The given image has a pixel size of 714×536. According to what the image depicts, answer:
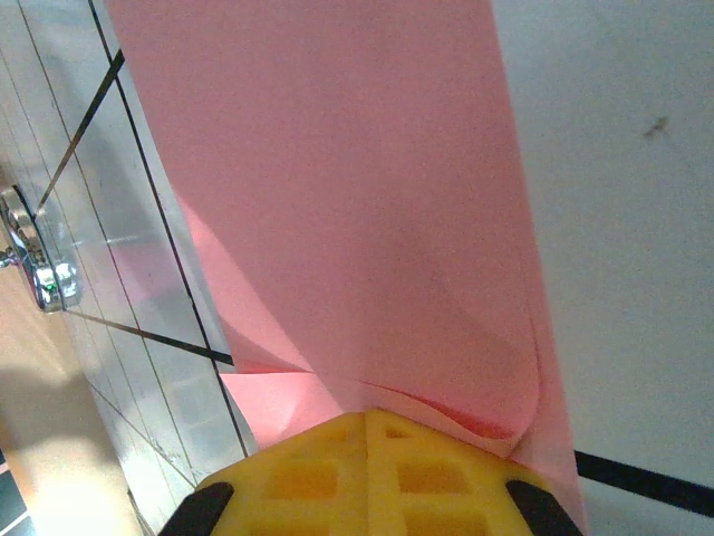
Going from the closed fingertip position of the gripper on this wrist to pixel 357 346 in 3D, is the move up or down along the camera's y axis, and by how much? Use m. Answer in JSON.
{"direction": "up", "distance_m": 0.020}

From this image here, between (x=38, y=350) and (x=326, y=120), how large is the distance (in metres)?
0.681

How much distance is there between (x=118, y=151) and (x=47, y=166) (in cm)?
17.2

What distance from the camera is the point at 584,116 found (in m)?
0.045

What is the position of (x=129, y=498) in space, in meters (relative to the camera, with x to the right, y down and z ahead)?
(-0.343, 0.341, 0.660)

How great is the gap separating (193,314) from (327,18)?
120 mm

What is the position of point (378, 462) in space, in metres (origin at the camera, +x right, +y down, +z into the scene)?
(0.003, 0.030, 0.068)

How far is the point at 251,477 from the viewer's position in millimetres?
65

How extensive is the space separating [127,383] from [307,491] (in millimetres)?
305

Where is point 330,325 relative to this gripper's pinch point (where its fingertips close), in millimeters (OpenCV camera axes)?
(-8, -23, 0)

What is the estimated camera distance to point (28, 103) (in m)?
0.269

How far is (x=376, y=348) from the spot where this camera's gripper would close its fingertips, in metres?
0.022

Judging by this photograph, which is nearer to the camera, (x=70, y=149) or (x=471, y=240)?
(x=471, y=240)

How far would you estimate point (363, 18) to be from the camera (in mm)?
62

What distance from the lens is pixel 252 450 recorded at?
0.525ft

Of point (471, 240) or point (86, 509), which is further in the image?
point (86, 509)

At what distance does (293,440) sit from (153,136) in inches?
3.86

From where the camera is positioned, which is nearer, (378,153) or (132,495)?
(378,153)

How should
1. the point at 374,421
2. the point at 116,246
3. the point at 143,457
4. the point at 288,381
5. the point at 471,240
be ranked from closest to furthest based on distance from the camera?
the point at 471,240, the point at 374,421, the point at 288,381, the point at 116,246, the point at 143,457

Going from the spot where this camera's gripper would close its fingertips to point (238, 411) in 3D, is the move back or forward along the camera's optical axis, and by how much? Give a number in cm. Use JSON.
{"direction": "forward", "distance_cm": 6.4}

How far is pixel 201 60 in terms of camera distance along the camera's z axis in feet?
0.317

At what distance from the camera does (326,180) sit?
79 mm

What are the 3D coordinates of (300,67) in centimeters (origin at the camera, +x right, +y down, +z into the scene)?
(-1.0, -3.5, 7.5)

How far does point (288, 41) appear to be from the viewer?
75 mm

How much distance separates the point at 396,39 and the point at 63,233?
355mm

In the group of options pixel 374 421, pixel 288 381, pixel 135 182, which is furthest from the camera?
pixel 135 182

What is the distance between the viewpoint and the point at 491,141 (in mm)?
54
